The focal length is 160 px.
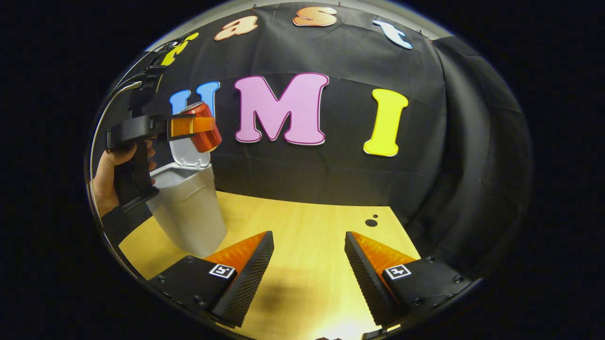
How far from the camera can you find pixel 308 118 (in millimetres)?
493

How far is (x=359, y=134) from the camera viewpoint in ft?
1.68

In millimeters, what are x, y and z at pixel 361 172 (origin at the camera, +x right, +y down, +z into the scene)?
(234, -12, 593)

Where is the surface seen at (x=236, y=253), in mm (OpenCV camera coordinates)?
(-55, 72, 96)

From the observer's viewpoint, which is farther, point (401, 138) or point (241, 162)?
point (241, 162)

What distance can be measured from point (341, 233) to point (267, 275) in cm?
31.6

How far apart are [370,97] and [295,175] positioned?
1.519ft

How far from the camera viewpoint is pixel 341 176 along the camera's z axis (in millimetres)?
611

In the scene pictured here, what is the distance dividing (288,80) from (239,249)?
0.55 metres

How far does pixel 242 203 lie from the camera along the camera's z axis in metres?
0.67

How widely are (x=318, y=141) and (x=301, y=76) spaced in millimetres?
285

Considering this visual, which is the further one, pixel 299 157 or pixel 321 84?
pixel 299 157

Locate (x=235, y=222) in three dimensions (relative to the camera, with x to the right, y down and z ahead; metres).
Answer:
(-0.278, 0.215, 0.532)

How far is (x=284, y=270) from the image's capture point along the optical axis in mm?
343

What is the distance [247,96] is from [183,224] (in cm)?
51.4

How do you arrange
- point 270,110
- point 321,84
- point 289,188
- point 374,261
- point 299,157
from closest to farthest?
point 374,261 → point 321,84 → point 270,110 → point 299,157 → point 289,188

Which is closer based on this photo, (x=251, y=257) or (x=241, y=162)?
(x=251, y=257)

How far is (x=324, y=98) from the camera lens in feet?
1.50

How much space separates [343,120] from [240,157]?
0.44 m

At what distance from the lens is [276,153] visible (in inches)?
22.57

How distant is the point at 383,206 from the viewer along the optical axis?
2.271ft

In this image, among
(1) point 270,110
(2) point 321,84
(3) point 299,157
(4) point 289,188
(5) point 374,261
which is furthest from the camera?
(4) point 289,188

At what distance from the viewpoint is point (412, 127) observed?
47.7cm
